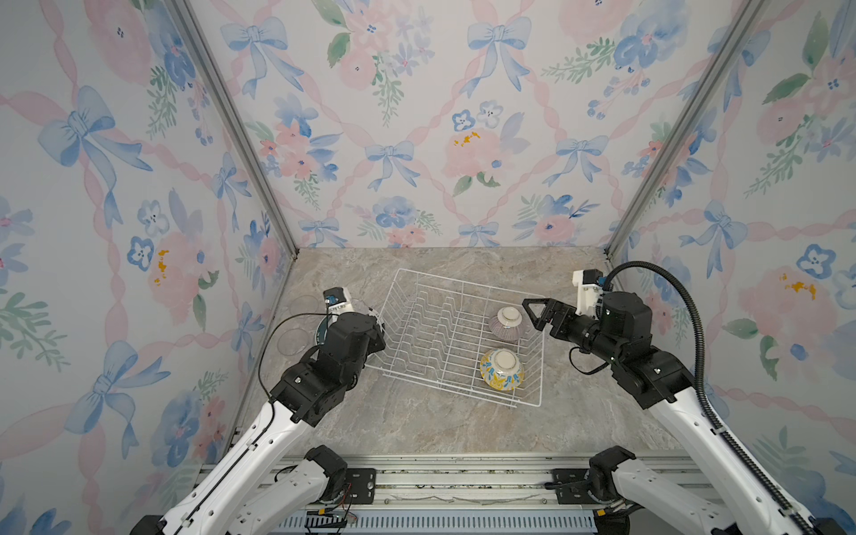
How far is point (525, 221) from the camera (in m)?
1.170
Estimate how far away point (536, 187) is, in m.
1.059
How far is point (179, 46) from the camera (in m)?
0.716
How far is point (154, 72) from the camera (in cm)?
64.4
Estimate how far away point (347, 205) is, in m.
1.115
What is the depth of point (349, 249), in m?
1.229
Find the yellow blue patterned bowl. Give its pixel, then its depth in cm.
(502, 369), 85.5 cm
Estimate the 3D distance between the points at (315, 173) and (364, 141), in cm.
19.7
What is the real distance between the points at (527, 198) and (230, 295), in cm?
93.2
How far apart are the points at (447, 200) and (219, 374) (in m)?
0.817
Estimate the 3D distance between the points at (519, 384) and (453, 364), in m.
0.183
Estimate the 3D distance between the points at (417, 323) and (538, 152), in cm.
62.0
